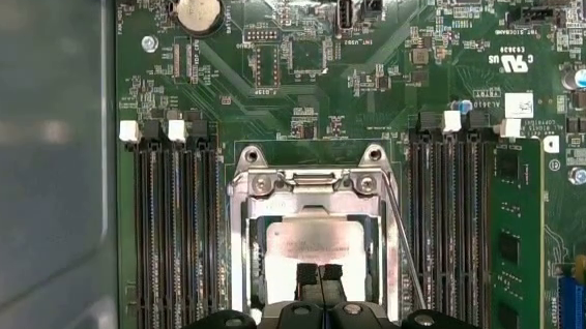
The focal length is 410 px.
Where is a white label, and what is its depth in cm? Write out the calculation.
Position in the image: (518, 102)
Endpoints: (504, 106), (532, 106)
Apparent size = 532 - 504 = 28 px
Actual size: about 1.3 cm
Depth = focal length * actual size / apparent size = 410 * 1.3 / 28 = 19.0 cm
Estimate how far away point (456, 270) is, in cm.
18.3
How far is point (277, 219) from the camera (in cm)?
18.0
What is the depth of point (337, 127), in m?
0.19
